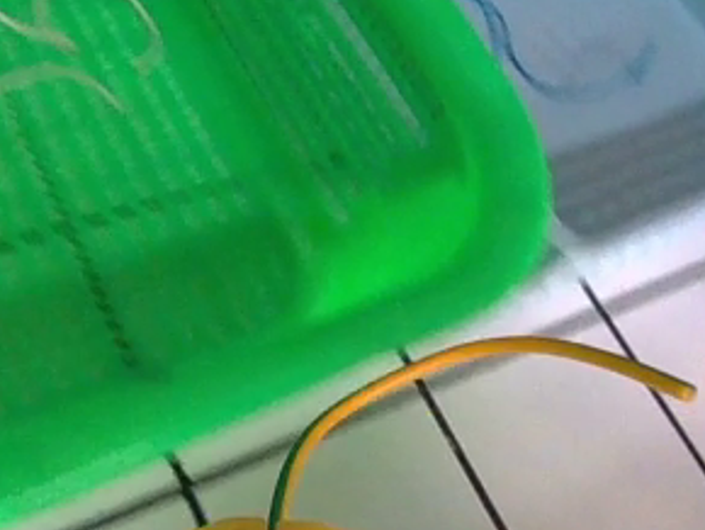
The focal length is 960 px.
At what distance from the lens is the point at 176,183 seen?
1.170ft

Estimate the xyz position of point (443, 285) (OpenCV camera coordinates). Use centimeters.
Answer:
(2.4, 0.5, 26.5)

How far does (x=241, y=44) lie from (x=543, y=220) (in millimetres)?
151

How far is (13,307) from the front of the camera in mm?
306

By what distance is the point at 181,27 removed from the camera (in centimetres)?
38.9

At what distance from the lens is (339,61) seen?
342 mm

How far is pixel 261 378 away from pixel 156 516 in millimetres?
99

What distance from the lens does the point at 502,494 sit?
35.4 cm

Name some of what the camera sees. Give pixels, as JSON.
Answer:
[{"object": "thin yellow-green cable", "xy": [446, 358]}, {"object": "blue cable", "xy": [497, 27]}]

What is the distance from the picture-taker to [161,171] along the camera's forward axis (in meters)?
0.36

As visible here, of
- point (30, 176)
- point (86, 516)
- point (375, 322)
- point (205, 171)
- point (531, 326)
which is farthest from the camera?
point (531, 326)

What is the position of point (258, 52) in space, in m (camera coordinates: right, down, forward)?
(-0.037, -0.083, 0.370)

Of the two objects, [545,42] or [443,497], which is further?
[545,42]

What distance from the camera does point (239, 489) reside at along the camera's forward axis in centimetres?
31.4

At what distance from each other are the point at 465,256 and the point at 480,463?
0.11 m

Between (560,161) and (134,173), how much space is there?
202 millimetres

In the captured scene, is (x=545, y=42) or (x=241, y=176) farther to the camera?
(x=545, y=42)

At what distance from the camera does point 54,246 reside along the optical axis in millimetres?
323
